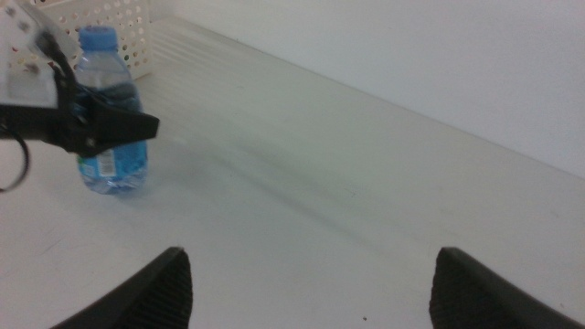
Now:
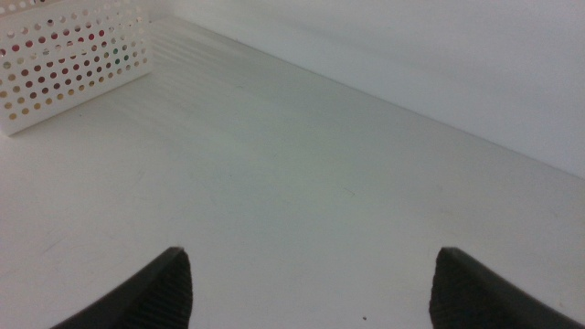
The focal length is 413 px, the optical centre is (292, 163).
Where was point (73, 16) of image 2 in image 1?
[73, 17]
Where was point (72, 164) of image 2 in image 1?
[72, 164]
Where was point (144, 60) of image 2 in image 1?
[145, 60]
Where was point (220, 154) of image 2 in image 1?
[220, 154]
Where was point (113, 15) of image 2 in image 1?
[114, 15]
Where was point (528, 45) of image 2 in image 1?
[529, 45]
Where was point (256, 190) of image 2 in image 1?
[256, 190]
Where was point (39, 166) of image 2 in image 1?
[39, 166]
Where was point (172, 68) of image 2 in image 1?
[172, 68]
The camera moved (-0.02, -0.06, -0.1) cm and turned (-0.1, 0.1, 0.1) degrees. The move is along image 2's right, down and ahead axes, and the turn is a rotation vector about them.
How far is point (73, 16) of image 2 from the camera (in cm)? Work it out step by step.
Match in image 1: (73, 17)
Lens distortion: small
Corrected for the turn = (73, 17) rotated by (0.1, -0.1, -0.1) degrees = (72, 16)
Parallax in x = 72 − 73 = -1 px, too small to triangulate
Depth ≈ 51.3 cm
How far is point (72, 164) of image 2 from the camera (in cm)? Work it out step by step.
Match in image 1: (72, 164)
Lens distortion: small
Corrected for the turn = (72, 164) rotated by (0.1, -0.1, -0.1) degrees = (71, 164)
Parallax in x = 71 − 72 = -1 px, too small to triangulate
Depth ≈ 50.0 cm
